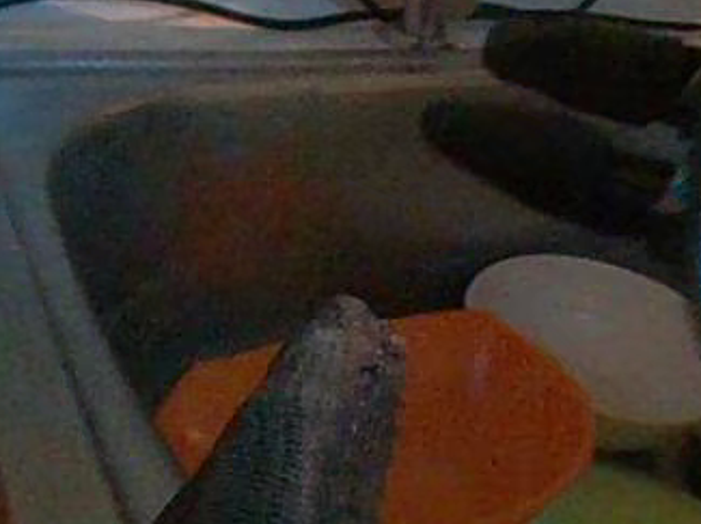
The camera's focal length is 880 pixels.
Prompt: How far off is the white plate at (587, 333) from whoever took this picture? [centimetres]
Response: About 52.4 cm

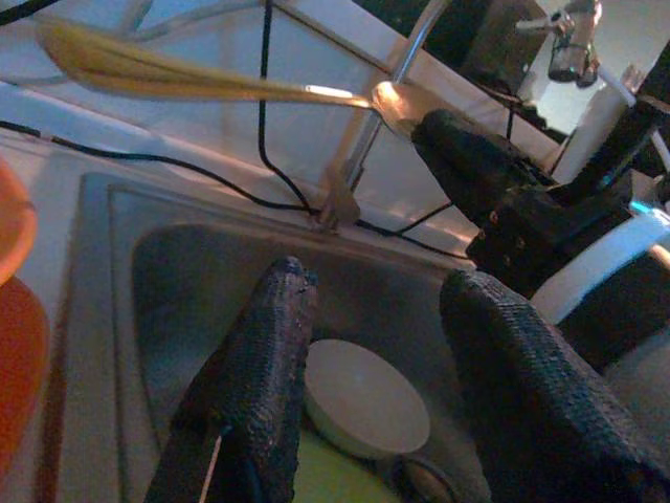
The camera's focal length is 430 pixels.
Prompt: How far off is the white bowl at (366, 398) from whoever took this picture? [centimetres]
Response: About 51.0 cm

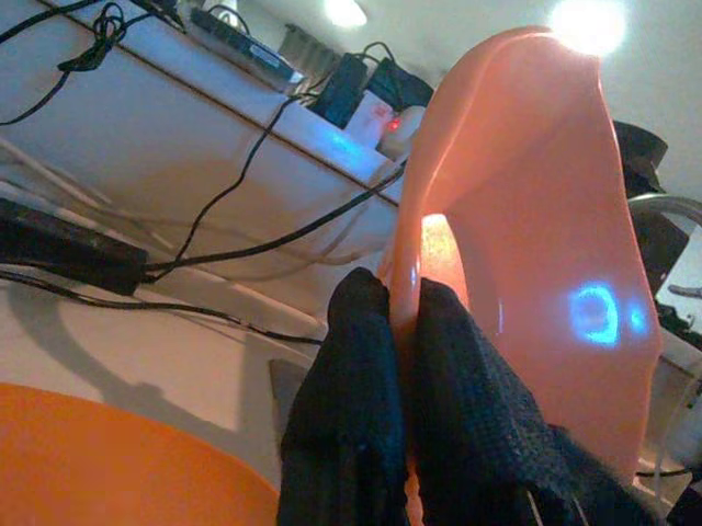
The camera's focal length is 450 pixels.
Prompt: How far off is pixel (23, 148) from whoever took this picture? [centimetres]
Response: About 41.0 cm

